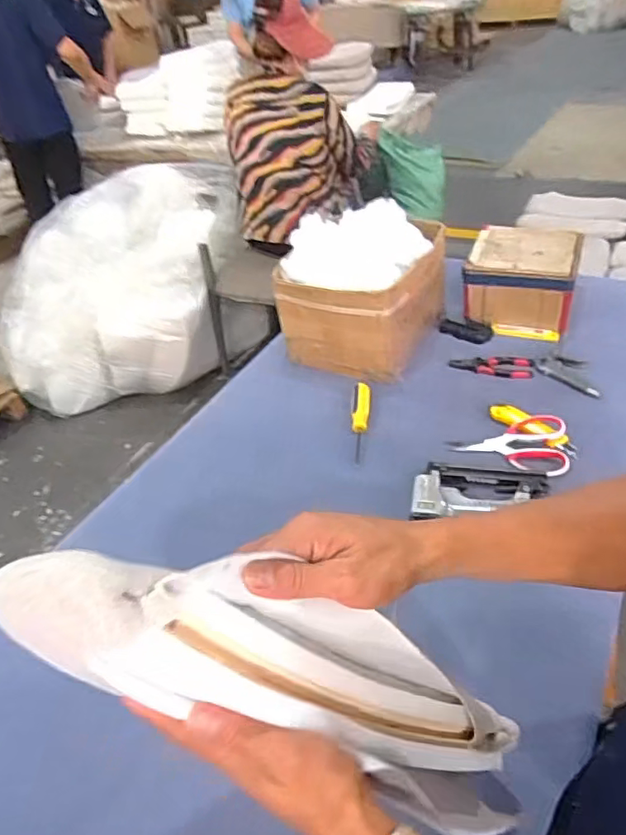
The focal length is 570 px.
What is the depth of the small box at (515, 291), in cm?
120.6
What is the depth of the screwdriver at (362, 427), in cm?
99.8
